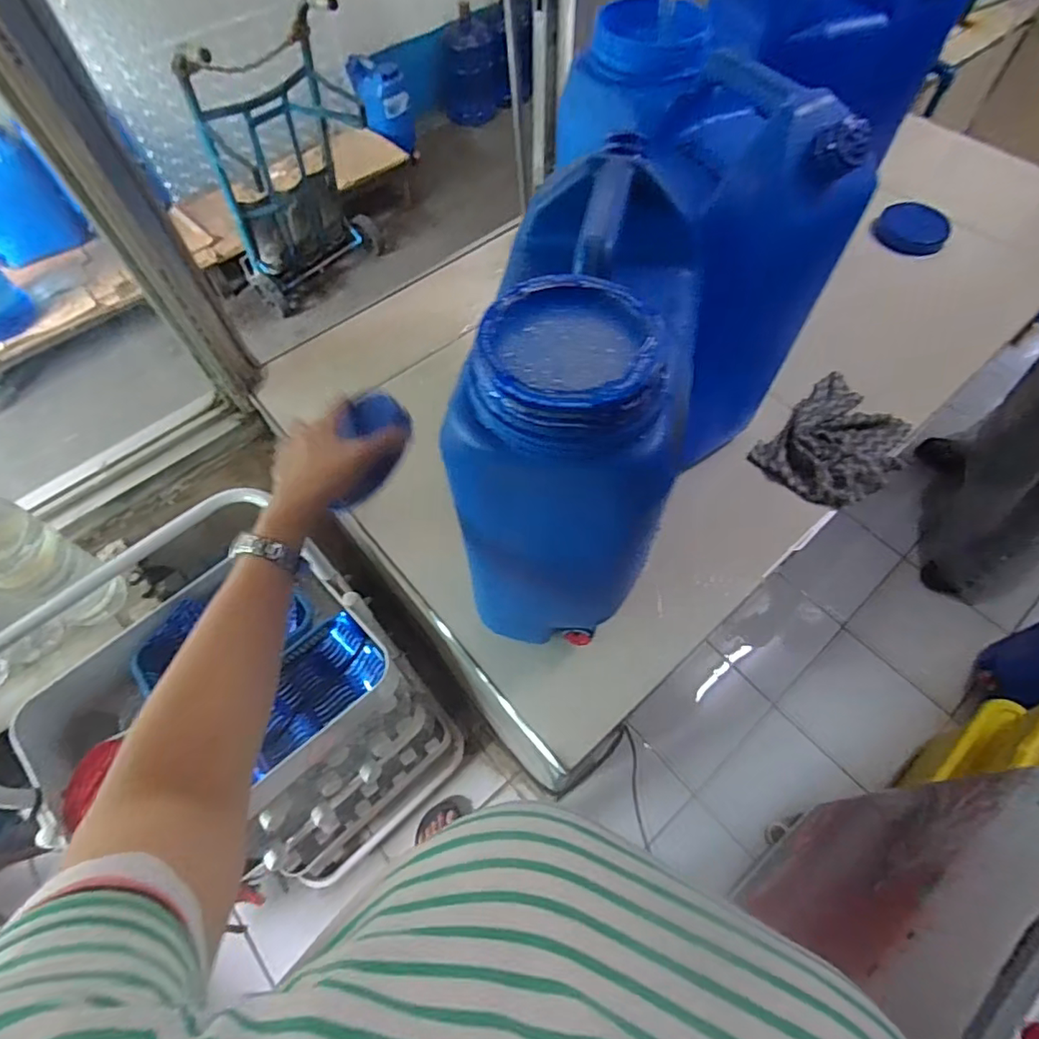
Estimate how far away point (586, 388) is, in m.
0.43
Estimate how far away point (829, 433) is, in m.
0.78
